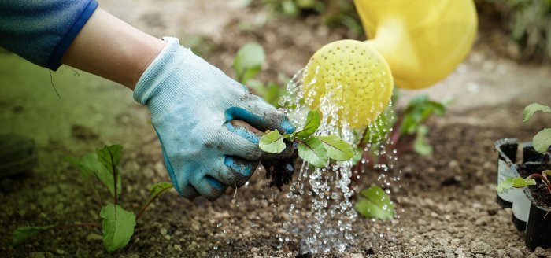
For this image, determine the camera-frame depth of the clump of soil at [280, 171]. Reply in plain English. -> Depth: 81.2 cm.
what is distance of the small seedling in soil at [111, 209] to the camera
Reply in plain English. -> Approximately 81.5 cm.
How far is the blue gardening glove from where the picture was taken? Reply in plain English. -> I'd estimate 76.8 cm.
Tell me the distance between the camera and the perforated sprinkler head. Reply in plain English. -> It's 81.5 cm away.
